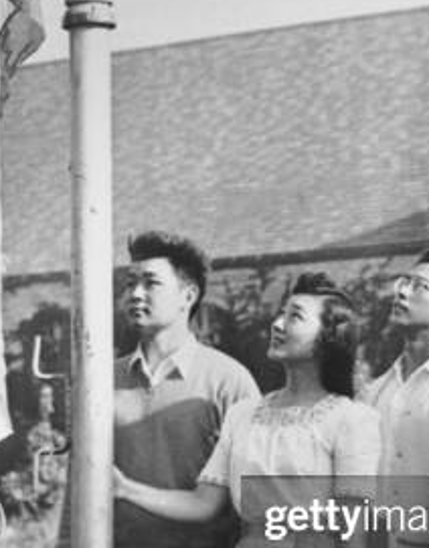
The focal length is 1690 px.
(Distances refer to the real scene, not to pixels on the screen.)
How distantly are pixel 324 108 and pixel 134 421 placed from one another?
1256cm

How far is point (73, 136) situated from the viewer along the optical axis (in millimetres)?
3763

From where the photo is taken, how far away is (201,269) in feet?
14.1

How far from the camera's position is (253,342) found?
330 inches

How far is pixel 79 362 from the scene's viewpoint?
3721mm

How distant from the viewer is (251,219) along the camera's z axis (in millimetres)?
15029

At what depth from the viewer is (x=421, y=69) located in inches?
684

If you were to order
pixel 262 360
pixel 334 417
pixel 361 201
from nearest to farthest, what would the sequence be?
1. pixel 334 417
2. pixel 262 360
3. pixel 361 201

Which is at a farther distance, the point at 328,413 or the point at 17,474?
the point at 17,474

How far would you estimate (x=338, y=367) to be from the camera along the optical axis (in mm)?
3992

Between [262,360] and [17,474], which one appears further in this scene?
[17,474]

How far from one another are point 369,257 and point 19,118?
128 inches

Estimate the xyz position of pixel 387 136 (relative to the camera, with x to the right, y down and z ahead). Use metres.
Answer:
(1.70, -1.35, 16.59)

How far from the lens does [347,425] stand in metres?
3.89

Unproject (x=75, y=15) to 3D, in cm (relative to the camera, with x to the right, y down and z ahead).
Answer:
(-31, -57, 377)

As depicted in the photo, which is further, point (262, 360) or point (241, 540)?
point (262, 360)

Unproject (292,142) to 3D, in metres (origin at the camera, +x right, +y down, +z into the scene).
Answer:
(0.73, -1.23, 15.78)

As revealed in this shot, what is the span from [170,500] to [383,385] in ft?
1.96

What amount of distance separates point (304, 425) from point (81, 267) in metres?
0.65

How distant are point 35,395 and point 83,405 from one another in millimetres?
6525

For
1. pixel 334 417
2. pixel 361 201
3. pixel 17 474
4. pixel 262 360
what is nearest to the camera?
pixel 334 417

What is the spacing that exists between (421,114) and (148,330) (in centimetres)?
1288

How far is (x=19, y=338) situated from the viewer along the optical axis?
503 inches
